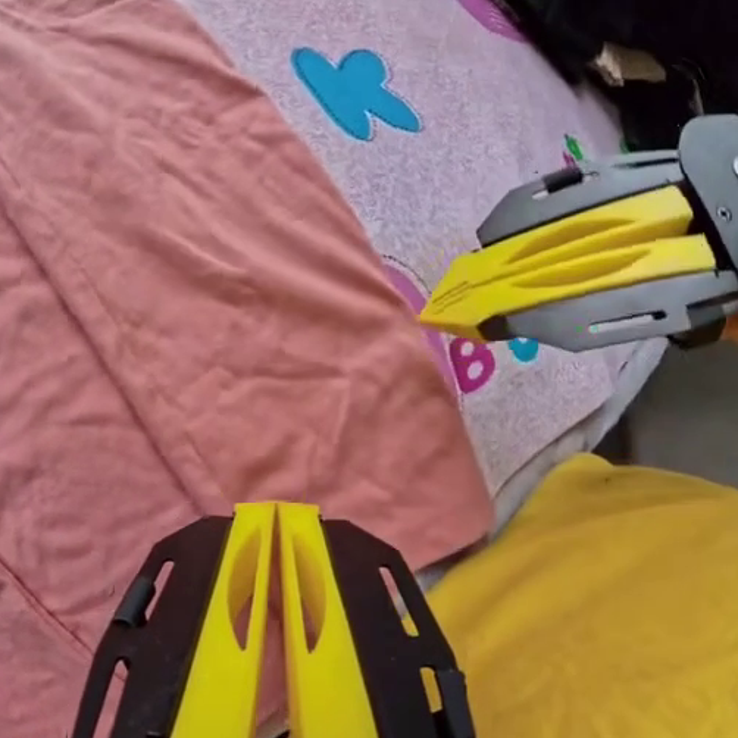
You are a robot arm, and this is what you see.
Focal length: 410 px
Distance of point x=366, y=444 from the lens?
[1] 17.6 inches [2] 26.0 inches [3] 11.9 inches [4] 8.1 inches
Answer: [4]
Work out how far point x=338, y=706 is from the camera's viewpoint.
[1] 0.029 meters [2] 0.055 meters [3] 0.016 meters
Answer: [2]
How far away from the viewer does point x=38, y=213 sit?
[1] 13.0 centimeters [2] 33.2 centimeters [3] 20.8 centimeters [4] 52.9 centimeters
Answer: [1]
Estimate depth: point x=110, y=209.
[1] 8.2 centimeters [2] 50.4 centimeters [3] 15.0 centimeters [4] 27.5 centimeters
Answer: [3]
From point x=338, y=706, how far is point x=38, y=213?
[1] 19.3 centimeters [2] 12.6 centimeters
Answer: [1]
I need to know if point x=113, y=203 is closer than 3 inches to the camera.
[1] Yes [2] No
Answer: [2]
